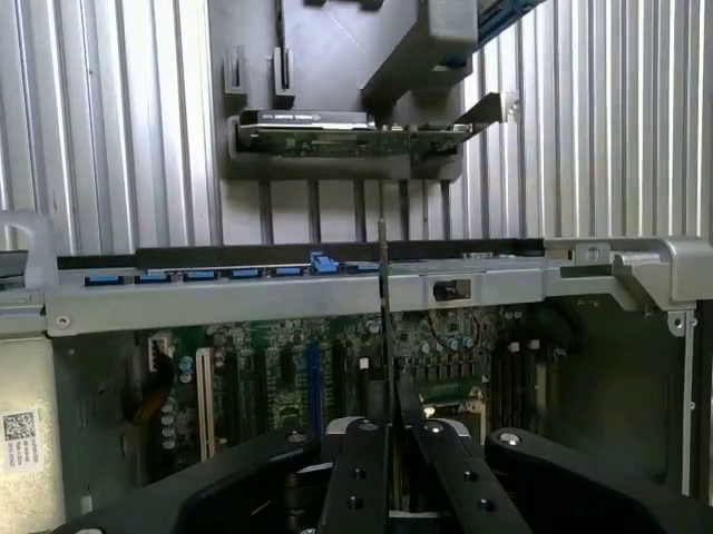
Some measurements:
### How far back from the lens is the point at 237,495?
8.7 centimetres

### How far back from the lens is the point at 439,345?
37.1 centimetres

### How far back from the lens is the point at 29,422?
17.5 centimetres

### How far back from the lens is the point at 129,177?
32.9 centimetres

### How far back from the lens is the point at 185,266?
32.8 centimetres

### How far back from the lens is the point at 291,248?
34.8 centimetres

